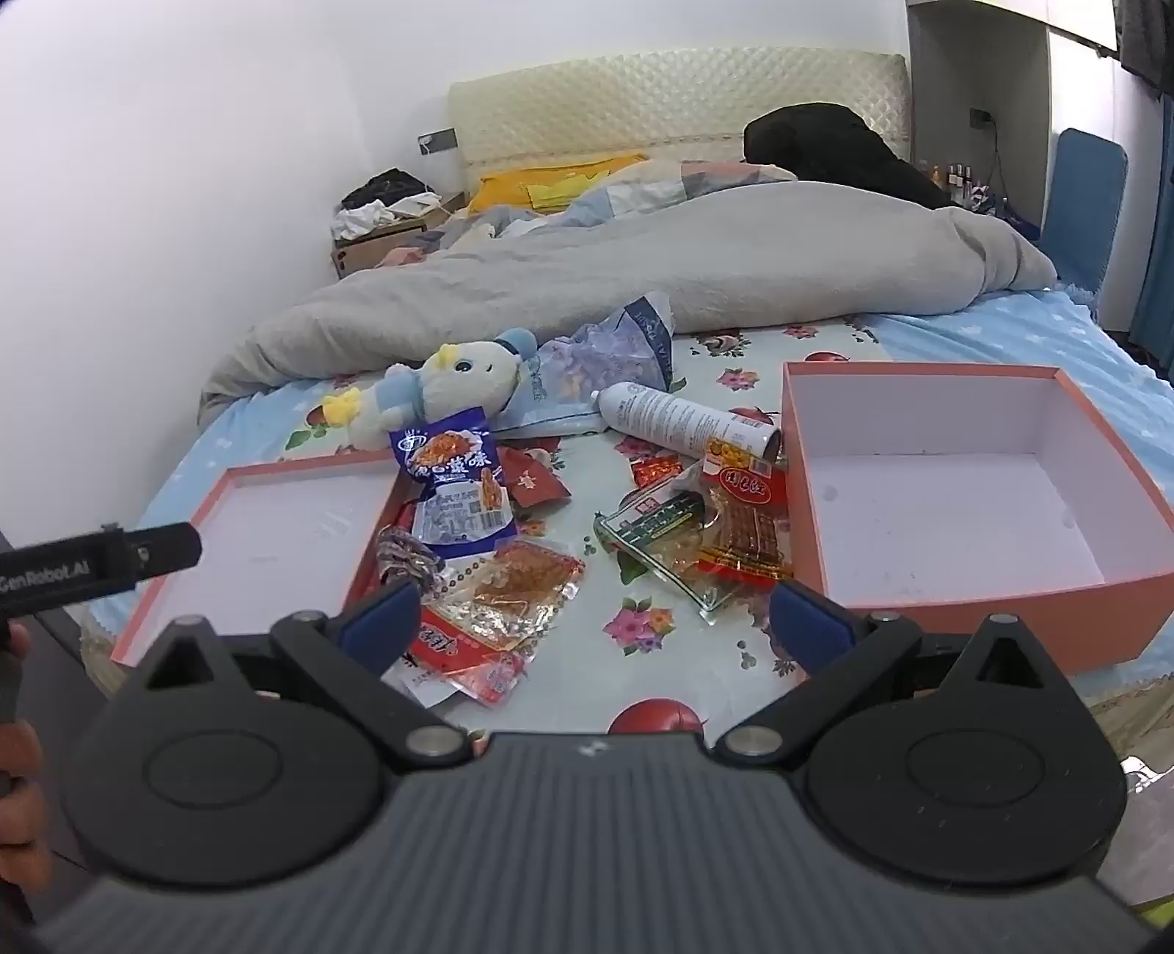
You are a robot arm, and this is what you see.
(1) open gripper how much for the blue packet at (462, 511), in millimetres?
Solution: 88 mm
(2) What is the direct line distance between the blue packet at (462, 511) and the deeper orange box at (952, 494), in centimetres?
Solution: 51.0 cm
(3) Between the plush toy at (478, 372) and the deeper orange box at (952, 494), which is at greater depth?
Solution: the plush toy
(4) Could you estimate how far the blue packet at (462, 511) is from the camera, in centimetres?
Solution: 54.0 cm
